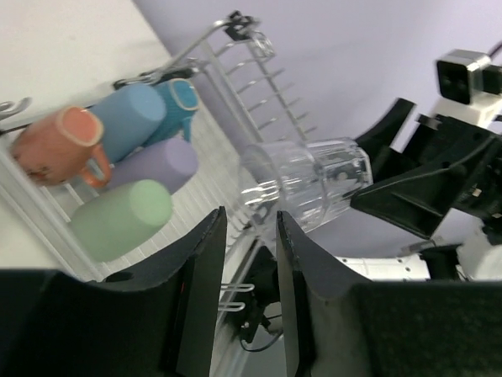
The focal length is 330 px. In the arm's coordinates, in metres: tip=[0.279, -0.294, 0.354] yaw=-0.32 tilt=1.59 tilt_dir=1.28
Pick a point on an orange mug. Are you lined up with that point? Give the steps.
Orange mug: at (55, 149)
Going straight down, the gripper lands: left of the picture
Gap right in the picture ≈ -0.054 m (measured in the arm's xy plane; from this camera angle, the point appears right of the landing spot)
Gap up in the picture ≈ 0.147 m
Picture right, in the arm's axes = (cos(yaw), sin(yaw)) = (cos(-0.32), sin(-0.32)) = (0.949, -0.315)
Picture up, in the arm's axes = (-sin(yaw), cos(yaw)) = (0.315, 0.949)
Move = gap right × picture right + gap up × picture up = -0.054 × (0.949, -0.315) + 0.147 × (0.315, 0.949) = (-0.005, 0.157) m
Target = tip + move = (0.279, -0.294) + (-0.005, 0.157) = (0.274, -0.137) m
Distance to move = √((-0.005)² + 0.157²) = 0.157 m
Lined up (within 0.02 m)? 0.157 ≥ 0.02, so no
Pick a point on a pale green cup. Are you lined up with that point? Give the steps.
Pale green cup: at (116, 221)
Going straight down, the gripper lands: left of the picture
Gap right in the picture ≈ 0.025 m
Gap up in the picture ≈ 0.098 m
Picture right, in the arm's axes = (cos(yaw), sin(yaw)) = (cos(-0.32), sin(-0.32)) = (0.949, -0.315)
Picture up, in the arm's axes = (-sin(yaw), cos(yaw)) = (0.315, 0.949)
Move = gap right × picture right + gap up × picture up = 0.025 × (0.949, -0.315) + 0.098 × (0.315, 0.949) = (0.055, 0.085) m
Target = tip + move = (0.279, -0.294) + (0.055, 0.085) = (0.334, -0.209) m
Distance to move = √(0.055² + 0.085²) = 0.101 m
Lined up (within 0.02 m)? 0.101 ≥ 0.02, so no
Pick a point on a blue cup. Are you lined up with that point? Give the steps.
Blue cup: at (131, 114)
Going straight down, the gripper lands: left of the picture
Gap right in the picture ≈ -0.010 m (measured in the arm's xy plane; from this camera angle, the point appears right of the landing spot)
Gap up in the picture ≈ 0.220 m
Picture right, in the arm's axes = (cos(yaw), sin(yaw)) = (cos(-0.32), sin(-0.32)) = (0.949, -0.315)
Picture up, in the arm's axes = (-sin(yaw), cos(yaw)) = (0.315, 0.949)
Move = gap right × picture right + gap up × picture up = -0.010 × (0.949, -0.315) + 0.220 × (0.315, 0.949) = (0.060, 0.212) m
Target = tip + move = (0.279, -0.294) + (0.060, 0.212) = (0.339, -0.082) m
Distance to move = √(0.060² + 0.212²) = 0.220 m
Lined up (within 0.02 m)? 0.220 ≥ 0.02, so no
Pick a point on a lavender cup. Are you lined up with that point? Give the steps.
Lavender cup: at (168, 162)
Going straight down, the gripper lands: left of the picture
Gap right in the picture ≈ 0.049 m
Gap up in the picture ≈ 0.183 m
Picture right, in the arm's axes = (cos(yaw), sin(yaw)) = (cos(-0.32), sin(-0.32)) = (0.949, -0.315)
Picture up, in the arm's axes = (-sin(yaw), cos(yaw)) = (0.315, 0.949)
Move = gap right × picture right + gap up × picture up = 0.049 × (0.949, -0.315) + 0.183 × (0.315, 0.949) = (0.104, 0.158) m
Target = tip + move = (0.279, -0.294) + (0.104, 0.158) = (0.383, -0.136) m
Distance to move = √(0.104² + 0.158²) = 0.189 m
Lined up (within 0.02 m)? 0.189 ≥ 0.02, so no
